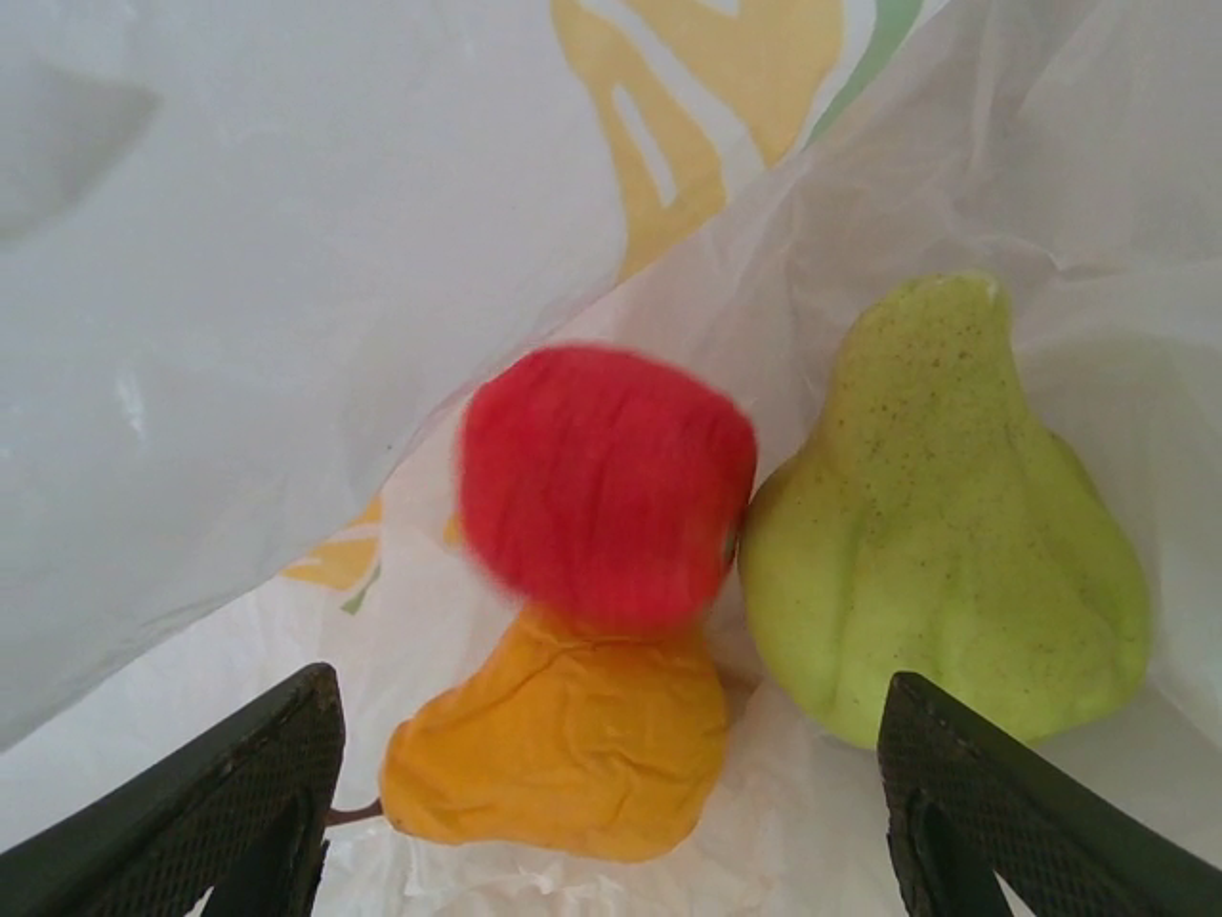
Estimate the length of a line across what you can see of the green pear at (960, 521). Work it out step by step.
Physical size ≈ 6.5 cm
Edges: (748, 627), (1080, 462)
Size in pixels = √((1080 - 748)² + (627 - 462)²) = 371 px
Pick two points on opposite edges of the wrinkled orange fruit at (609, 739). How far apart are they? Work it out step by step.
Physical size ≈ 7.5 cm
Edges: (410, 718), (724, 751)
Size in pixels = √((724 - 410)² + (751 - 718)²) = 316 px
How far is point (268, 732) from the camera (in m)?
0.080
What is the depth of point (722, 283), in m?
0.232
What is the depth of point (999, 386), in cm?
11.6
